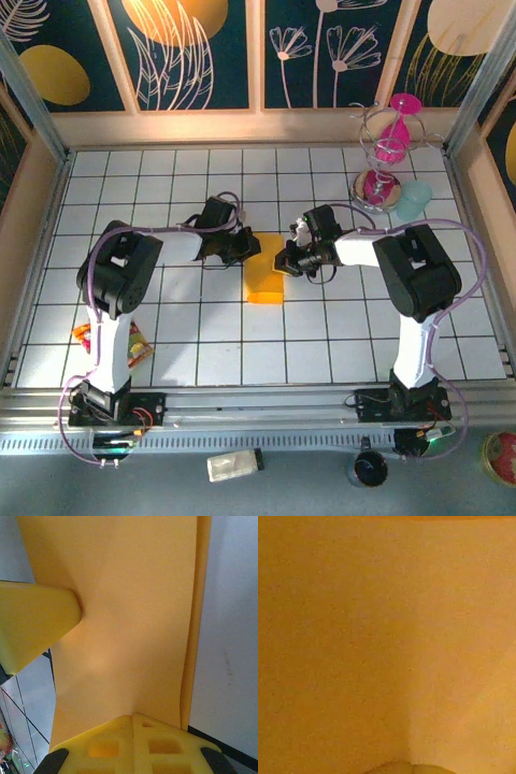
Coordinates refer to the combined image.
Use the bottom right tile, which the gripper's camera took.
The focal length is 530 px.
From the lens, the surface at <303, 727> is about 78 mm away.
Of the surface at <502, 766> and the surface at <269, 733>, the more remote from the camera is the surface at <502, 766>.
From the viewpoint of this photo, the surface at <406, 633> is 88 mm away.
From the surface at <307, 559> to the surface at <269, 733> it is 25 mm.
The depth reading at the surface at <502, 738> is 117 mm.
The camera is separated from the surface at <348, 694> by 83 mm.
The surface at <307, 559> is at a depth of 71 mm.
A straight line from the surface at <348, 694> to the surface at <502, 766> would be 53 mm long.
